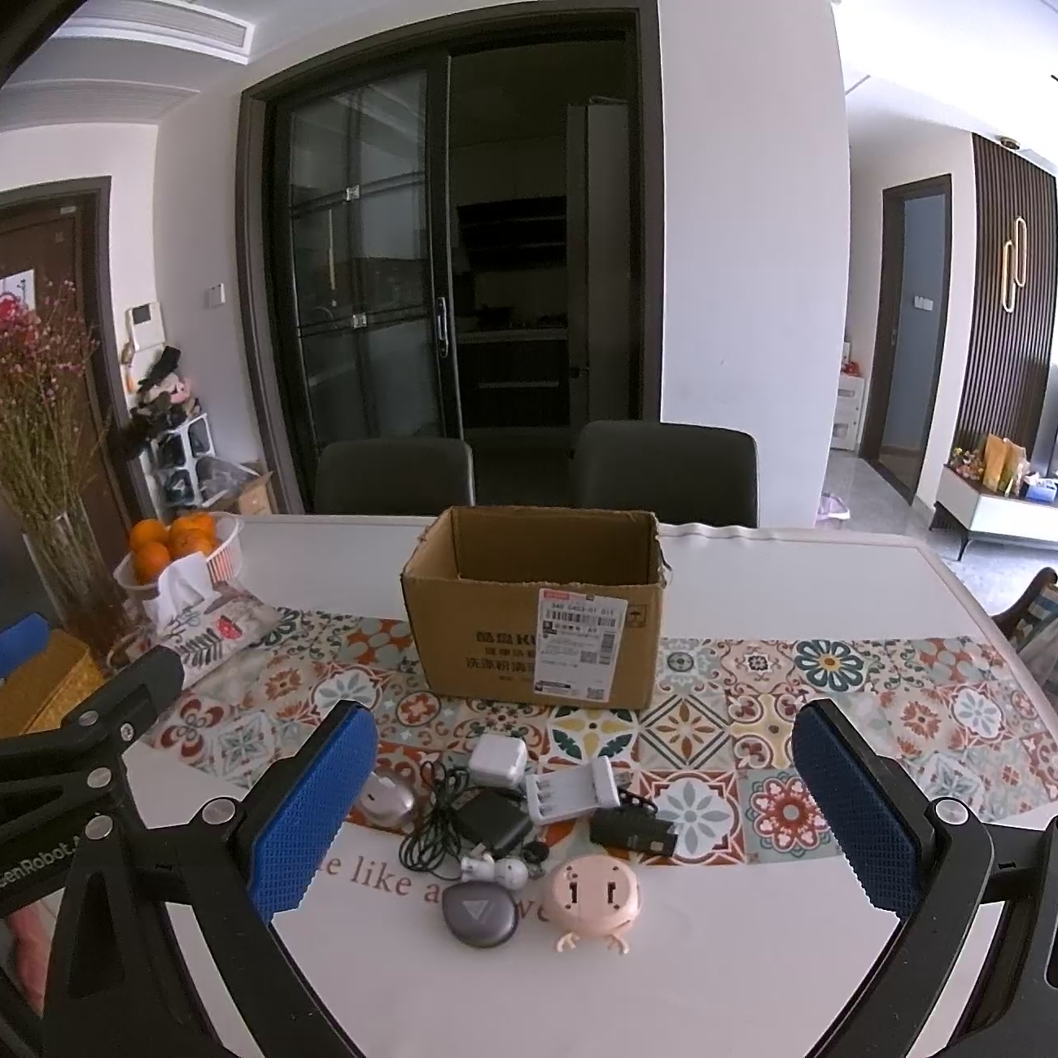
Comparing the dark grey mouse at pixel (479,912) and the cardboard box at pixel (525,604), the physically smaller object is the dark grey mouse.
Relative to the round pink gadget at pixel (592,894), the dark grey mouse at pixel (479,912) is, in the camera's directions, 8 cm to the left, 2 cm down and 1 cm back.
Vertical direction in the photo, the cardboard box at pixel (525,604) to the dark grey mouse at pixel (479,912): down.
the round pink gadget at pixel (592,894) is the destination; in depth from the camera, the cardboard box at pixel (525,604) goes closer
